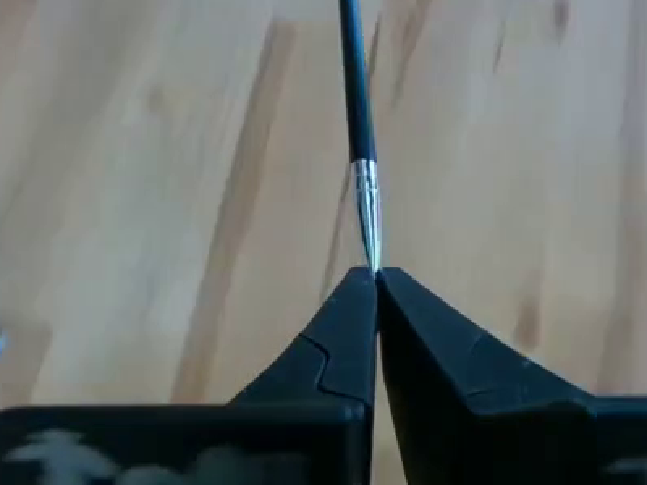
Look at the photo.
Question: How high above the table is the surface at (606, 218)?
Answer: It's 0.000 meters up.

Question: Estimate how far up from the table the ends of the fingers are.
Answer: The tips are 0.089 meters up.

